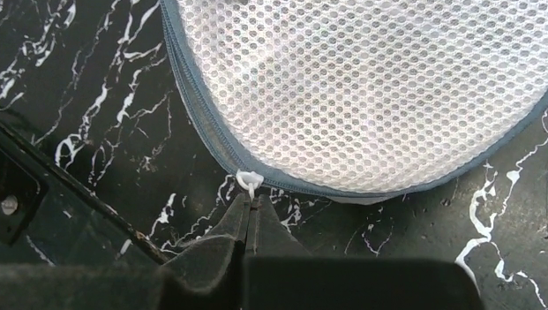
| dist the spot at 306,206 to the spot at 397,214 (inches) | 2.5 |
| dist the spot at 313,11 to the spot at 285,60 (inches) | 0.8 |
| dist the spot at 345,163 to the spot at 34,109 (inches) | 14.7 |
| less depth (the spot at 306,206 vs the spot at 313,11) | spot at 313,11 |
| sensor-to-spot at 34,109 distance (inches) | 15.6 |
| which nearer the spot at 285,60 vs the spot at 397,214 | spot at 285,60 |
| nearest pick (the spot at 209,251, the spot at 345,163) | spot at 209,251 |
